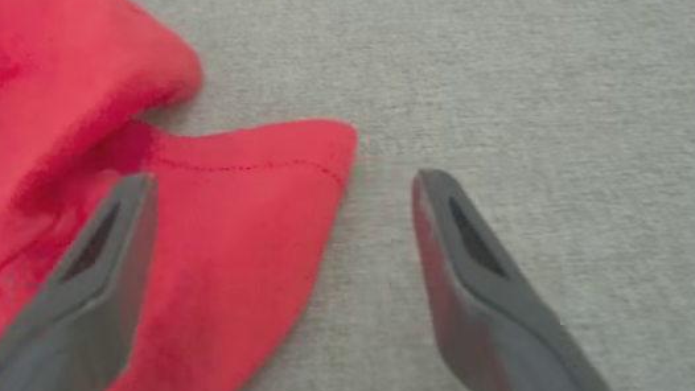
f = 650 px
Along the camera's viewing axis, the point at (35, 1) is 0.194 m out.
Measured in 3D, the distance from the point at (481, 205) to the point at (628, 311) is 0.042 m.
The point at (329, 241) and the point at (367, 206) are 0.014 m apart.
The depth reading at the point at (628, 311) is 0.152 m.
